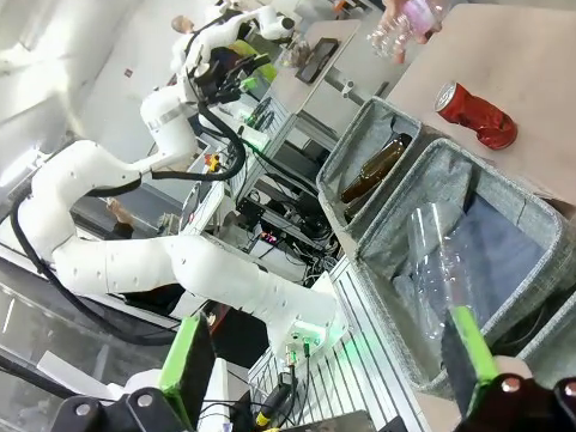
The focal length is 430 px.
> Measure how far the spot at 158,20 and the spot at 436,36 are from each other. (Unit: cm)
About 492.8 centimetres
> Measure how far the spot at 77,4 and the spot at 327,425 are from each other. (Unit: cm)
About 378.3 centimetres
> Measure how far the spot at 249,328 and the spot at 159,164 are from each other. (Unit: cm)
About 137.7 centimetres
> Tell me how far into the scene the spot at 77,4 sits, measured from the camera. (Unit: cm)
About 313.3 centimetres
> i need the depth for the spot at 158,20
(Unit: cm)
About 494.8 centimetres
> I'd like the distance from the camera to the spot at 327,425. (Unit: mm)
About 668 millimetres
